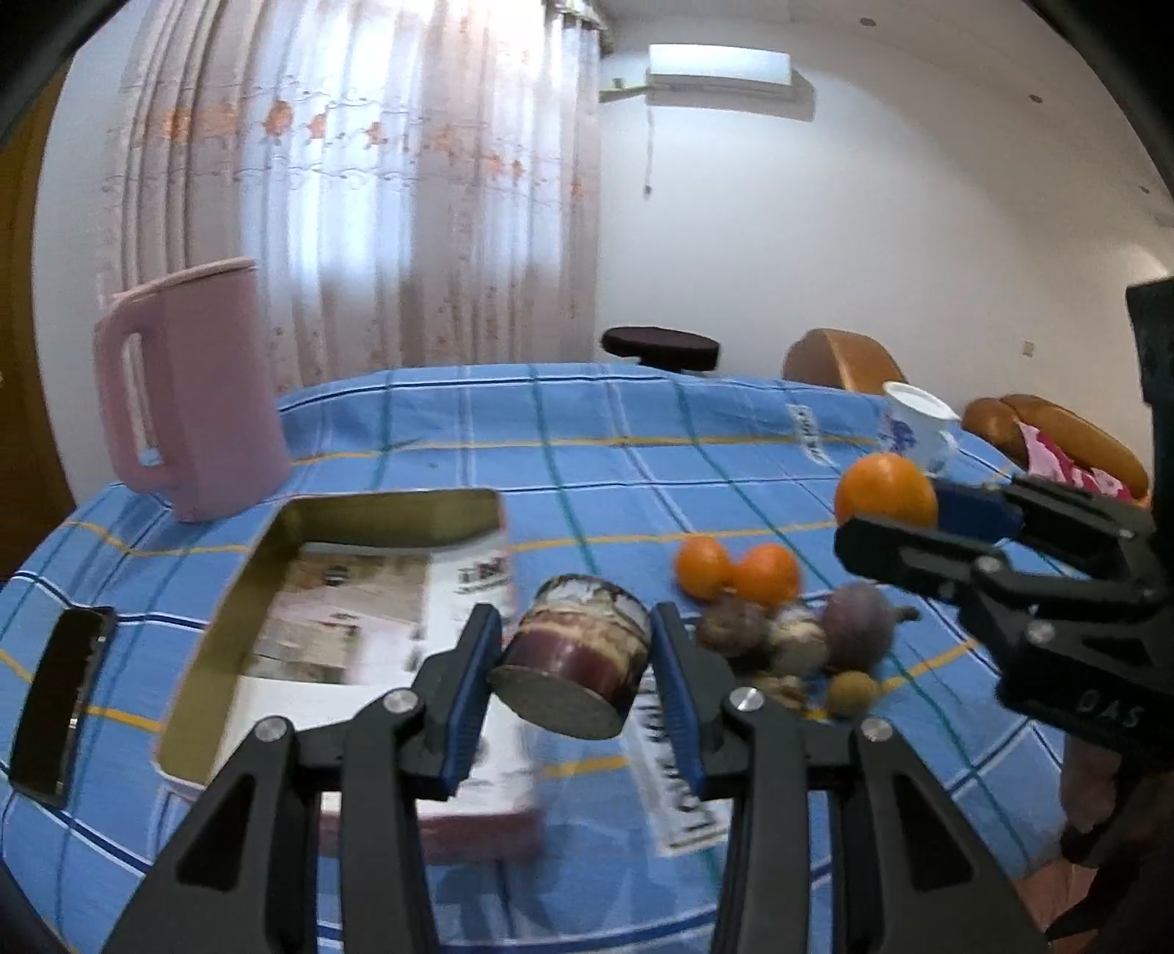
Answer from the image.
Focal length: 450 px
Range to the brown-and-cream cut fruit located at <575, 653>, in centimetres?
The brown-and-cream cut fruit located at <575, 653> sits about 9.3 centimetres away.

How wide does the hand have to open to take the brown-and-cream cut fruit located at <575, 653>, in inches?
1.2 inches, roughly.

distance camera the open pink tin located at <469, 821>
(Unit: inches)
About 4.1 inches from the camera.

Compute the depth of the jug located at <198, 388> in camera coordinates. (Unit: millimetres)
It's roughly 256 millimetres from the lens.

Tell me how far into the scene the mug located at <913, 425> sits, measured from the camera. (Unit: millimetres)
I'd say 401 millimetres.

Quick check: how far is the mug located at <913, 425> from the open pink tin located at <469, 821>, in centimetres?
Somewhere around 54.4 centimetres.

